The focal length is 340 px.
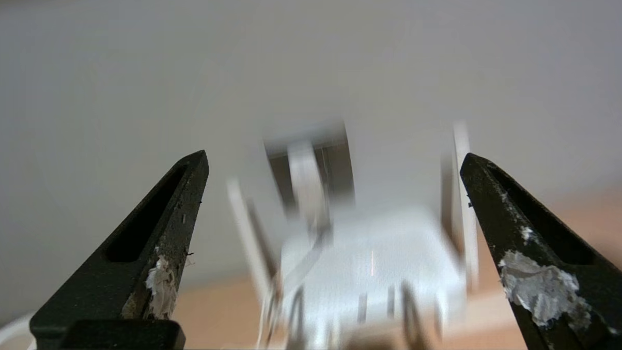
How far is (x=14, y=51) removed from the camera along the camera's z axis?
0.946 ft

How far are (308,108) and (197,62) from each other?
11.5 cm

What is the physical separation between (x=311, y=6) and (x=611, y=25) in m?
0.29

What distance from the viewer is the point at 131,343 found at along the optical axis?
0.180ft

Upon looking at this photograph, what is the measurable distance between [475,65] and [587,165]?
23.7cm

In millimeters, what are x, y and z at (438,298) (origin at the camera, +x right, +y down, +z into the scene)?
(140, 134, 365)

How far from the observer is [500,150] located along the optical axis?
402mm

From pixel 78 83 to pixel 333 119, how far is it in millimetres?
247

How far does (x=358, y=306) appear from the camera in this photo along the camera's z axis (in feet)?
1.26

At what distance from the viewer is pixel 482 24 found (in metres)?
0.32

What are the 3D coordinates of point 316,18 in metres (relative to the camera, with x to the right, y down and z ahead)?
(0.005, -0.139, 0.299)

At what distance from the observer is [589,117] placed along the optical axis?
38.8 centimetres

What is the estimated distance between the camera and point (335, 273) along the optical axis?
42.6 centimetres

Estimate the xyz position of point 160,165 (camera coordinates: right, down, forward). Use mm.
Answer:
(-165, -11, 366)

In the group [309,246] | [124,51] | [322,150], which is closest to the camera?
[124,51]

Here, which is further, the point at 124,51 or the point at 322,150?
the point at 322,150

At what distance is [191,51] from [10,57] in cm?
15.7

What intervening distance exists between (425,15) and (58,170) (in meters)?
0.41

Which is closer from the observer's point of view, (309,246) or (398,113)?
(398,113)

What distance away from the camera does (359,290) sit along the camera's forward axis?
39.9cm

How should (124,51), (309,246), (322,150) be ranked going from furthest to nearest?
(309,246)
(322,150)
(124,51)

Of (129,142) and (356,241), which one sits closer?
(129,142)

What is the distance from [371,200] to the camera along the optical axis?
1.407 ft
